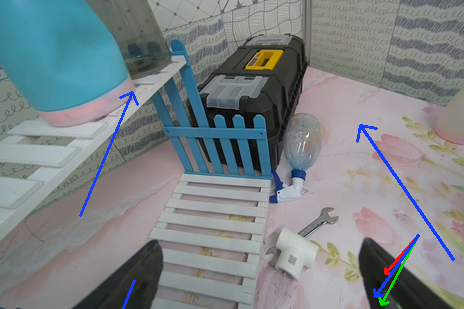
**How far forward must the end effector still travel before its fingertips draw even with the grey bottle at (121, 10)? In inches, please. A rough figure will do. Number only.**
8

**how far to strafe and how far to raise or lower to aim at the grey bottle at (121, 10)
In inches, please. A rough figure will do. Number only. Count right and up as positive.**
(-6, 4)

